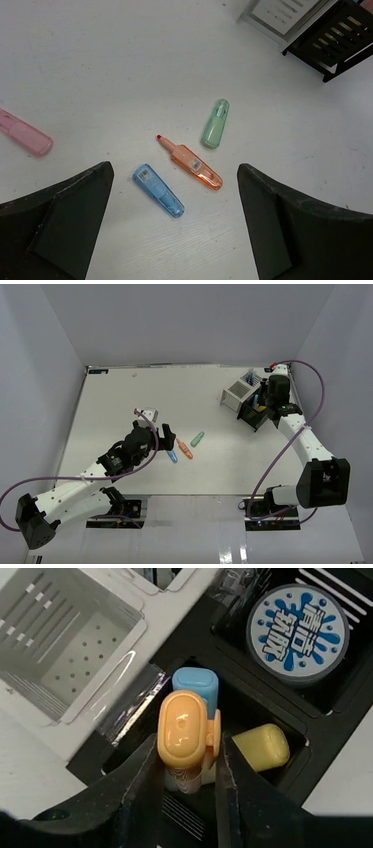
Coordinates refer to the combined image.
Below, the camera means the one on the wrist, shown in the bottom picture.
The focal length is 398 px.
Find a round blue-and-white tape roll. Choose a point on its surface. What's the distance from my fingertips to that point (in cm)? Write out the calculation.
Where the fingertips would meet: pixel (190, 744), depth ≈ 14.9 cm
Round blue-and-white tape roll: pixel (296, 634), depth ≈ 24.6 cm
Ahead = object depth - fingertip depth = 24.6 - 14.9 = 9.7 cm
Right of the fingertips ≈ 6.2 cm
Down from the fingertips ≈ -5.8 cm
Distance = √(ahead² + right² + down²) = √(9.7² + 6.2² + (-5.8)²) = 12.9 cm
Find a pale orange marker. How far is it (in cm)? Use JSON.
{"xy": [185, 725], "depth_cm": 12.9}
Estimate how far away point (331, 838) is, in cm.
3.3
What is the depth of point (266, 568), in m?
0.230
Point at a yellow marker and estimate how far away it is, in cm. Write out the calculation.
Pixel: (260, 747)
Opposite edges: (255, 728), (270, 768)
Size in pixels = √((270 - 255)² + (768 - 728)²) = 43 px
Real size ≈ 2.2 cm
Distance from the camera = focal length × real size / size in pixels = 398 × 2.2 / 43 = 20.4 cm
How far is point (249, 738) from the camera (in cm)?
21.7
